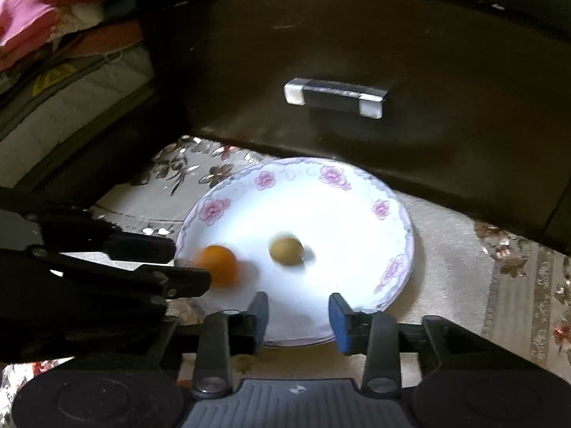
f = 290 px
How much distance lies between the metal handle at <359, 99> and the brownish-tan round fruit at <285, 250>, point to point? Round it.
Answer:
~13 cm
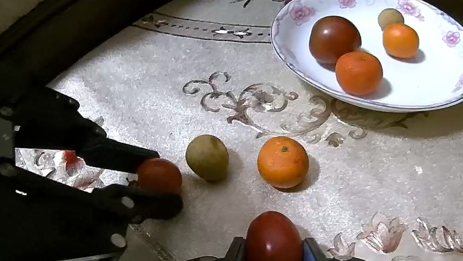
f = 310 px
How much distance lies between the white flowered plate at <444, 74> and the orange fruit at <282, 162>, point to point? Round it.
Answer:
~17 cm
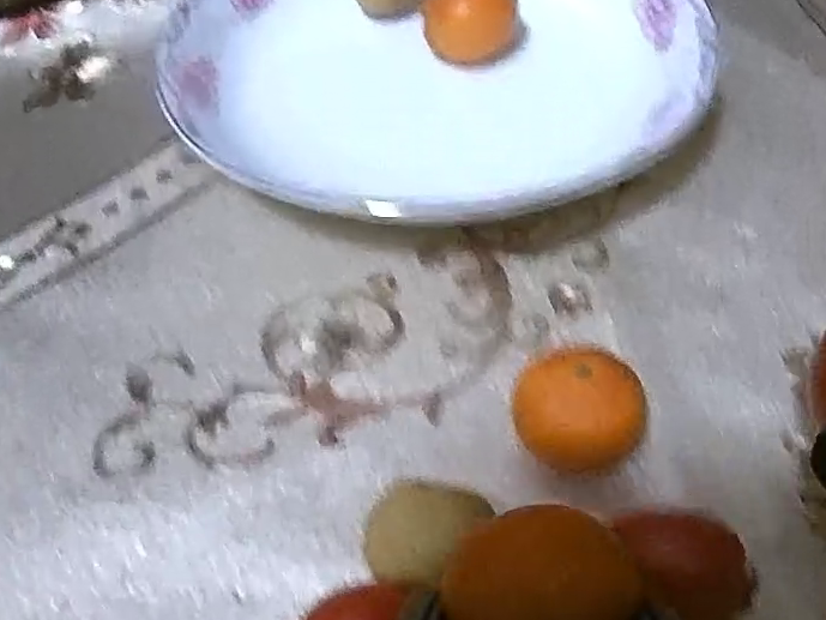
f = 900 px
How much distance lies between the tangerine at <580, 404> and the small tan round fruit at <414, 524>, point to point? Round it.
Answer:
~5 cm
